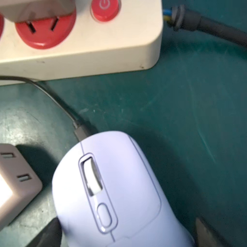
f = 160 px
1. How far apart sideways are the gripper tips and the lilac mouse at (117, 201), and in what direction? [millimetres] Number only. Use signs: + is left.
3
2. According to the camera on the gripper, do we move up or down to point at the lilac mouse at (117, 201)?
up
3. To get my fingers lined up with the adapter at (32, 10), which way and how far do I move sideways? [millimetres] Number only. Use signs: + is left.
50
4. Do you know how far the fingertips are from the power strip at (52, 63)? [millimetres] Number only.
106
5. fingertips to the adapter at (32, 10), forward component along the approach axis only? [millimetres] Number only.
44
